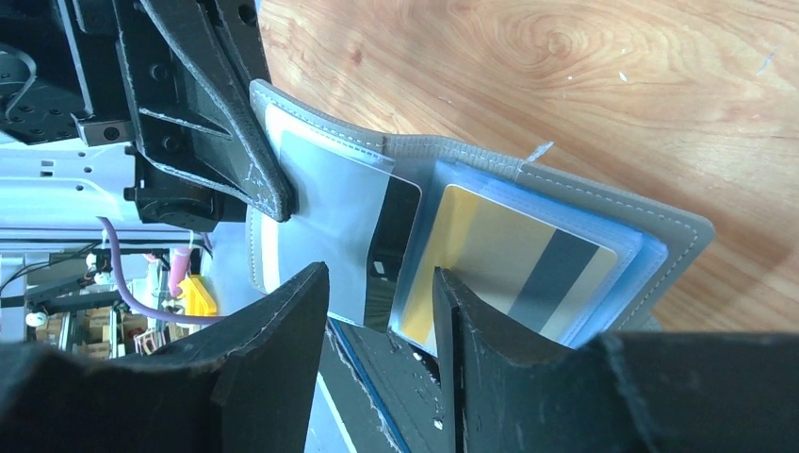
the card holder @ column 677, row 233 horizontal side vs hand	right
